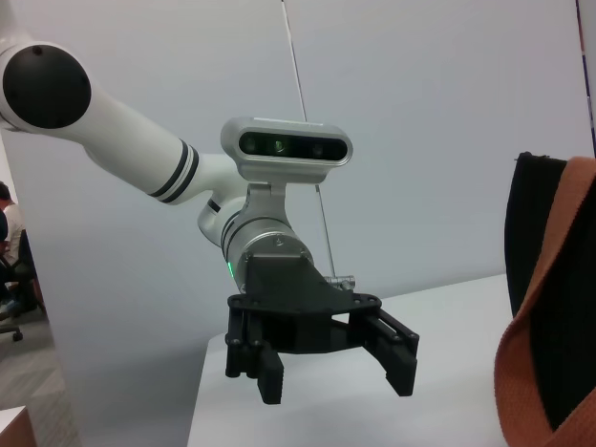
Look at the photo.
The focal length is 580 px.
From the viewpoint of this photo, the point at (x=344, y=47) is 30.9 inches away.
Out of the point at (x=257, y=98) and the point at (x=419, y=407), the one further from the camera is the point at (x=257, y=98).
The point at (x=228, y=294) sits 32.2 inches from the camera.
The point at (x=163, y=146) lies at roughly 19.5 inches from the camera.
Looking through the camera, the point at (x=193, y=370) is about 32.4 inches away.
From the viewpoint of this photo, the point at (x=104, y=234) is 31.2 inches away.
